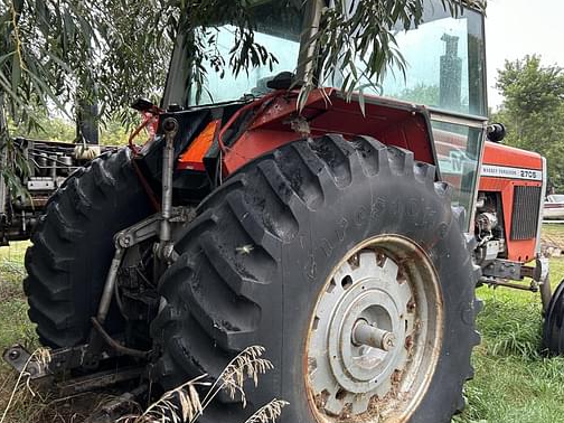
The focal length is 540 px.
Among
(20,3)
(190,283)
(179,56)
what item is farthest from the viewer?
(179,56)

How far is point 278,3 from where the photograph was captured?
8.24ft

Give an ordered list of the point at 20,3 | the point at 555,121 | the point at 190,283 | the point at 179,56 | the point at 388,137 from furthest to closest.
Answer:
1. the point at 555,121
2. the point at 179,56
3. the point at 388,137
4. the point at 20,3
5. the point at 190,283

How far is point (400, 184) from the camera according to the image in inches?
80.0

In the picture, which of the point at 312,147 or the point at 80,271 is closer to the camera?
the point at 312,147

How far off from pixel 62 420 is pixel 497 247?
3.01 m

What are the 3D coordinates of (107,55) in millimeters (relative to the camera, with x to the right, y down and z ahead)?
(-989, -887, 3087)

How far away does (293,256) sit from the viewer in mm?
1706

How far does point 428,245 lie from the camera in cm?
218

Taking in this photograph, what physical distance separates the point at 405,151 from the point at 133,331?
4.85 feet

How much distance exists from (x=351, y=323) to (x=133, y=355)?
3.01 feet

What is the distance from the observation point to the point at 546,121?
2753 centimetres

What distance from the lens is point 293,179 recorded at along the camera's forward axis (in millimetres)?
1783

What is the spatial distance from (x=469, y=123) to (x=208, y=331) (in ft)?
7.17

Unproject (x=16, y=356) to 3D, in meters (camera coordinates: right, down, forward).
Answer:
(-0.98, 0.53, 2.00)

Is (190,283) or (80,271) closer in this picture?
(190,283)

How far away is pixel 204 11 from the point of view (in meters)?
2.69

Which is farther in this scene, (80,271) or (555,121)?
(555,121)

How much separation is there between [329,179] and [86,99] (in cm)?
179

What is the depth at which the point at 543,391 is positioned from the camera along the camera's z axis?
307 cm

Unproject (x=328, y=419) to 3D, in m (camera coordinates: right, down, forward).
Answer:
(0.17, 0.78, 2.02)

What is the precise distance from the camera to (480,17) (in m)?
3.23

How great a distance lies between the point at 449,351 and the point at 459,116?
1.40 metres
